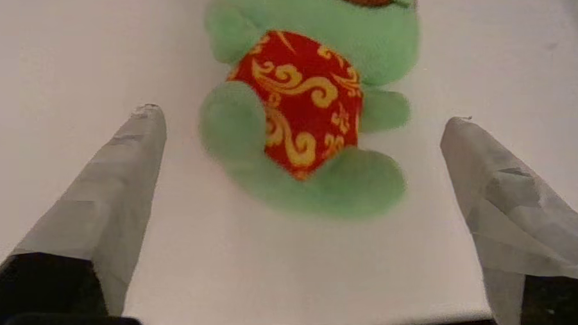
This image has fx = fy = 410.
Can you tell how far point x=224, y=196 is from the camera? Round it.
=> ~25 centimetres
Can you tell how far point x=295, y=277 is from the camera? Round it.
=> ~24 centimetres
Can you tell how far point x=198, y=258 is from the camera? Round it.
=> ~24 centimetres
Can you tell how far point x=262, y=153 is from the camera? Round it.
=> ~19 centimetres
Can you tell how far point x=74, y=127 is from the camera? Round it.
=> ~26 centimetres
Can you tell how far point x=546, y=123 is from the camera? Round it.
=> ~30 centimetres
